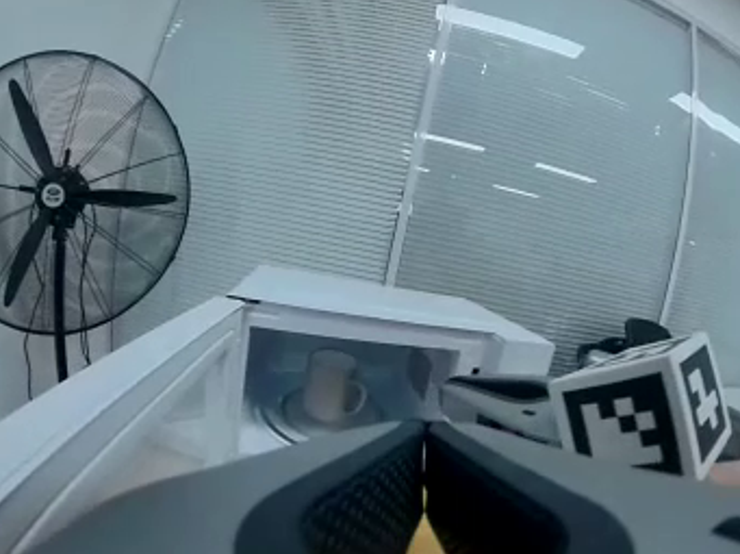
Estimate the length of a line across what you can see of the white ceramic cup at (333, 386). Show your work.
Actual size ≈ 9.1 cm
Endpoints: (304, 386), (363, 386)
Size in the image = 363 − 304 = 59 px
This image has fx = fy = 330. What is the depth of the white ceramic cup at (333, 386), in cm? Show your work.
Depth = focal length × actual size / size in the image = 330 × 9.1 / 59 = 50.9 cm
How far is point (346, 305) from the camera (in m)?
0.424
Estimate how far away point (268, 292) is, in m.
0.390
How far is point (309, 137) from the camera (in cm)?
102.8
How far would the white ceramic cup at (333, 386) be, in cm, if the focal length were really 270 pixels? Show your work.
Depth = focal length × actual size / size in the image = 270 × 9.1 / 59 = 41.6 cm
